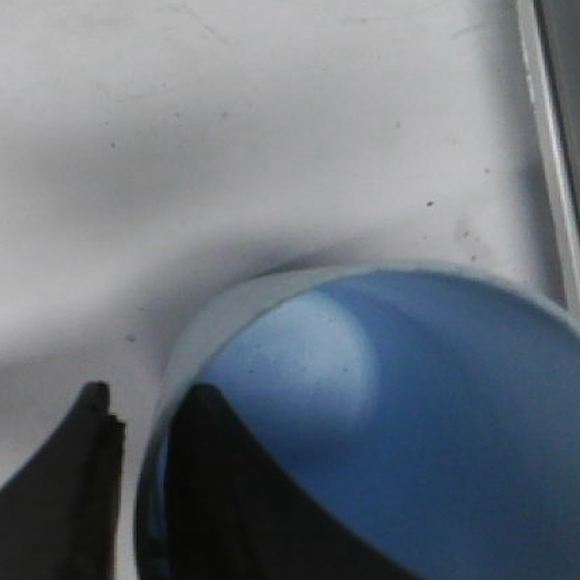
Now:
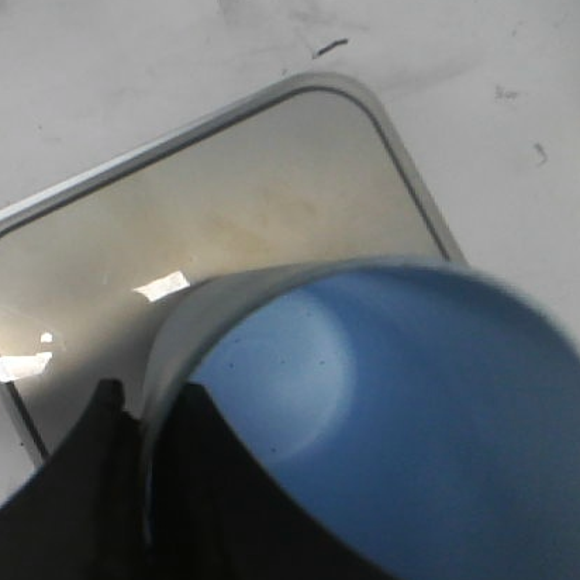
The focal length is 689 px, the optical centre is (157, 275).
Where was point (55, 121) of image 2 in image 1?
out of view
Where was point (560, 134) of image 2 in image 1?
out of view
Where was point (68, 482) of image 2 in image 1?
on the gripper
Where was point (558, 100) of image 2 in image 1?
out of view
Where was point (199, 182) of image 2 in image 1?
out of view
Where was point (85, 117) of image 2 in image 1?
out of view
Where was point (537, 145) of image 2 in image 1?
out of view
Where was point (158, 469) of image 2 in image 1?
on the gripper
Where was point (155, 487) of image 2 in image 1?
on the gripper
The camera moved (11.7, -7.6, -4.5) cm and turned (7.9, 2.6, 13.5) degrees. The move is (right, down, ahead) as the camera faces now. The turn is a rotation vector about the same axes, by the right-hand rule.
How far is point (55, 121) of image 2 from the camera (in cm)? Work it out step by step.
Match in image 1: out of view, so can't triangulate
Depth ~ 23.9 cm
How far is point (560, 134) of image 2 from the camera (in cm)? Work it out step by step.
Match in image 1: out of view, so can't triangulate
Depth ~ 25.9 cm
